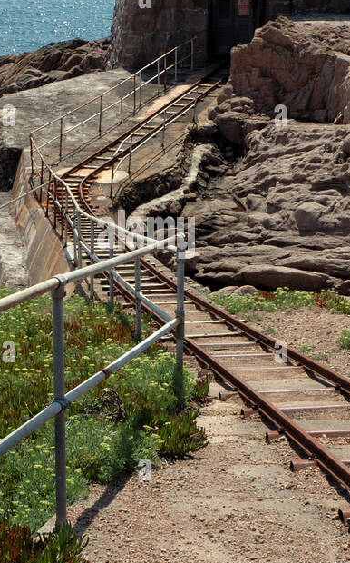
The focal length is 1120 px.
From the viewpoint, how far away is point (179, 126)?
27497 mm

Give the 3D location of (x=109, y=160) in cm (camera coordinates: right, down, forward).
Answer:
(-153, -282, 2608)

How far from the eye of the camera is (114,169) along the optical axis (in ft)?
82.3

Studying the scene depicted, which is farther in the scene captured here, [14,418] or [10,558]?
[14,418]

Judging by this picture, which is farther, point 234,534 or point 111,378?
point 111,378

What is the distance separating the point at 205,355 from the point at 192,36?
2196 centimetres

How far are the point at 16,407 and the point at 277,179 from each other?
1511cm

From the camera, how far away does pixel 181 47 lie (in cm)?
3258

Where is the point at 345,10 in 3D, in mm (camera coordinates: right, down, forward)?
(4821, -7641, 31777)

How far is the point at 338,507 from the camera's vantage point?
23.6ft

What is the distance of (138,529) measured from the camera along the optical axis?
21.4 ft

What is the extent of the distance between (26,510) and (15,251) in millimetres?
18063

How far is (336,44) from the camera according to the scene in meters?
25.8

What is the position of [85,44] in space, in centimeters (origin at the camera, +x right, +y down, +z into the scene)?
(-353, -934, 4426)

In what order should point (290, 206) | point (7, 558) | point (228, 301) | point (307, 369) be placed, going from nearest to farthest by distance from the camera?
point (7, 558) → point (307, 369) → point (228, 301) → point (290, 206)

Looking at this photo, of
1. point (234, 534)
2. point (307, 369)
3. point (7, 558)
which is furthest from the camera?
point (307, 369)

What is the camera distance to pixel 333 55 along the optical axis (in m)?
25.1

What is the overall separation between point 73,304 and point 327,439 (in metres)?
6.25

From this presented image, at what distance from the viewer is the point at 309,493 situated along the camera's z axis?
7465mm

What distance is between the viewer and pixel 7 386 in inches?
358

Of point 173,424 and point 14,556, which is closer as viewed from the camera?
point 14,556

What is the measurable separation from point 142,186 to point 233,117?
12.4 ft

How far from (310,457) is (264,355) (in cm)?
456
